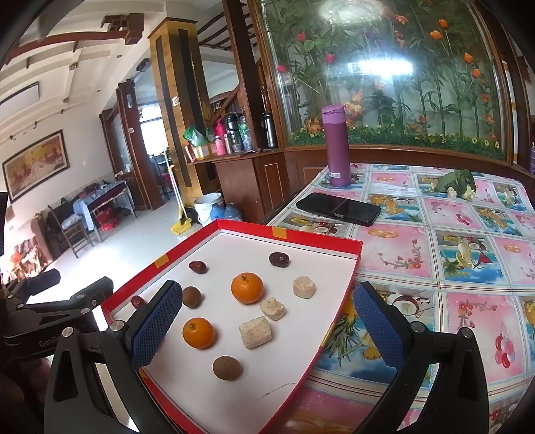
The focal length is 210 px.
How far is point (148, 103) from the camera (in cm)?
333.3
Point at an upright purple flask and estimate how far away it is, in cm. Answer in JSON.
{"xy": [336, 146], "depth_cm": 48.7}
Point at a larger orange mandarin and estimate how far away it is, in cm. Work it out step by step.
Position in the image: (246, 287)
Edges: (230, 288), (264, 288)
Span in the image = 264 − 230 = 34 px
Real span ≈ 3.6 cm
Depth = focal length × real span ÷ span in the image = 210 × 3.6 ÷ 34 = 22.2 cm
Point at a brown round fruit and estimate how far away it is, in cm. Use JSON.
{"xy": [191, 296], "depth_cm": 21.5}
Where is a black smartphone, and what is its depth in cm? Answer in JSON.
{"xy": [338, 208], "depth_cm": 39.0}
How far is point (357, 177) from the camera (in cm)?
57.0
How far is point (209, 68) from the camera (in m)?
3.536
